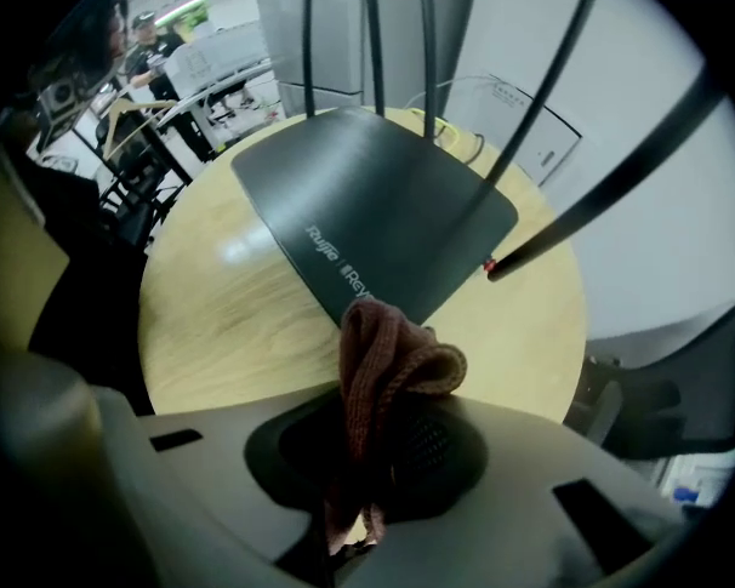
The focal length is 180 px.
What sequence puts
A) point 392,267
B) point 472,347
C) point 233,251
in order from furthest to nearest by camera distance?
point 233,251, point 472,347, point 392,267

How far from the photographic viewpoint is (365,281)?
106 mm

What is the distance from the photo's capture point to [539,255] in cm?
8.8

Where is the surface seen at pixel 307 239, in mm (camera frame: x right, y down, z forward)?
(-39, -36, 115)

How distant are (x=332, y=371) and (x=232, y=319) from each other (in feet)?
0.345

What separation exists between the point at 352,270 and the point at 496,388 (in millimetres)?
157

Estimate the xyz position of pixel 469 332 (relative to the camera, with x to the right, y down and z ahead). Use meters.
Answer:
(0.088, 0.034, 0.145)

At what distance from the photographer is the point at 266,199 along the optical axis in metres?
0.127

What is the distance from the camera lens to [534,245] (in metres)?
0.088

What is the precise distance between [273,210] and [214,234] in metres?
0.122

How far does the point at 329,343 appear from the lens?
0.143 m

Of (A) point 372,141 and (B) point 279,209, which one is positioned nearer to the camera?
(B) point 279,209

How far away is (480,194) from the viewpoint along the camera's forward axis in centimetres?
12.9

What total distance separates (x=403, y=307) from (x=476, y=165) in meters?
0.258

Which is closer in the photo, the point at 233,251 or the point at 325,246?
the point at 325,246

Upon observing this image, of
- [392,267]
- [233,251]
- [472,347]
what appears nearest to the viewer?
[392,267]

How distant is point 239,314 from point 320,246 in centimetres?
10.7

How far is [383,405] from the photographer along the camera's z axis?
0.253ft

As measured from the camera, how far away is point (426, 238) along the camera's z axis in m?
0.115

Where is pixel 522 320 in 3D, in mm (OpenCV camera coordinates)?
(150, 26, 146)

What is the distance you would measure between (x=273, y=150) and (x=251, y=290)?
14.4 cm

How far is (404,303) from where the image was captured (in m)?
0.102
